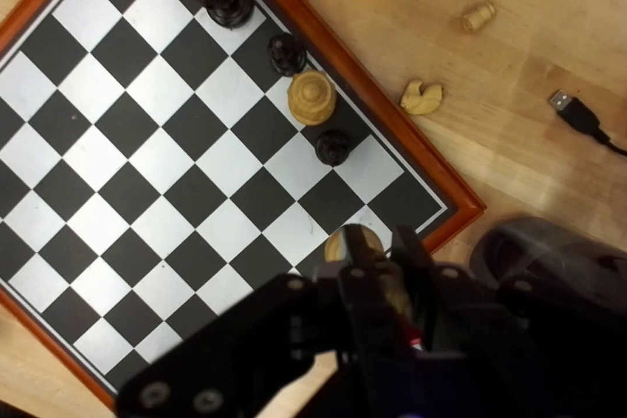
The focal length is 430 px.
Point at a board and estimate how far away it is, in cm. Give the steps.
Location: (161, 157)
Opposite edges: (16, 315), (334, 35)
Apparent size = √((334 − 16)² + (315 − 35)²) = 424 px
Real size ≈ 36.5 cm
Depth = focal length × real size / apparent size = 430 × 36.5 / 424 = 37.0 cm
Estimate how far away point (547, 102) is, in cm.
34.1
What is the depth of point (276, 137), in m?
0.339
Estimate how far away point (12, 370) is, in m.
0.411
